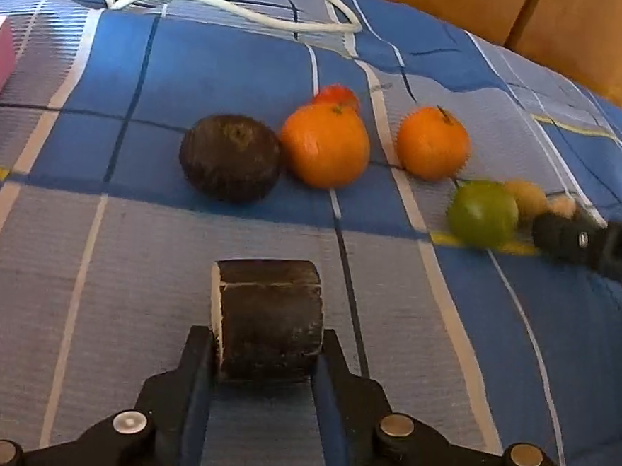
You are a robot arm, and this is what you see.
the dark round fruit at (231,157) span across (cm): 3.9
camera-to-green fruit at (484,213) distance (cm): 17.1
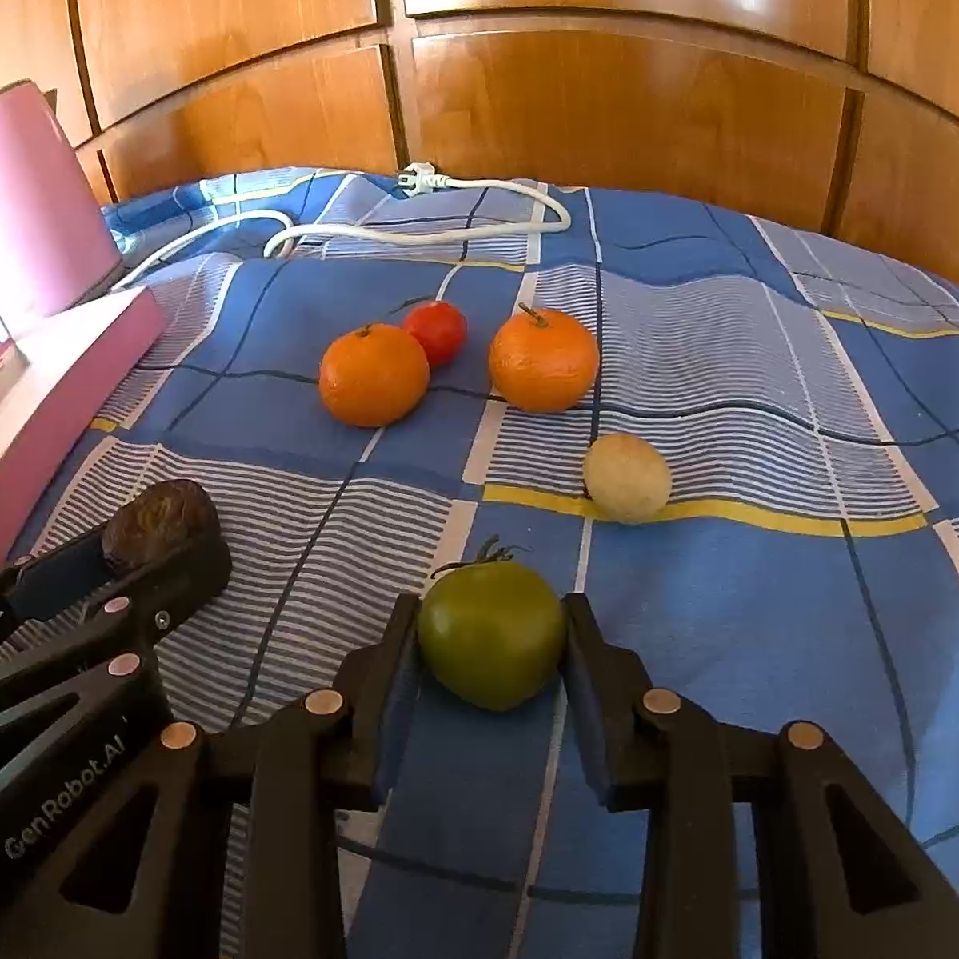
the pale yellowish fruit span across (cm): 2.5
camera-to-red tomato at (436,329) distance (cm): 18.9
